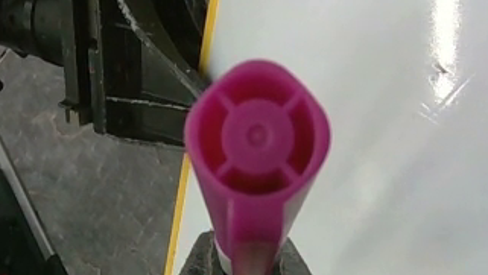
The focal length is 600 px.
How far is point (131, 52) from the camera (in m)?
0.31
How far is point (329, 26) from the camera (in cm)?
24.5
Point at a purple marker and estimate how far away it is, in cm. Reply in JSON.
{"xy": [256, 129], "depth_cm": 5.6}
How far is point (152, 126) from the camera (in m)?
0.32
